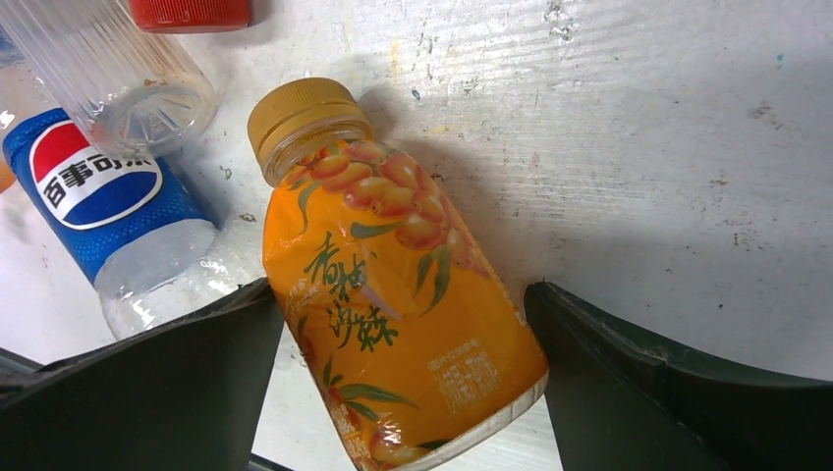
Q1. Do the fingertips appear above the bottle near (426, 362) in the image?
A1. yes

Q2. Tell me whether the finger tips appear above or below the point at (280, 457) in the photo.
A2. above

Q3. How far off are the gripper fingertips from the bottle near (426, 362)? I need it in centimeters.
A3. 5.5

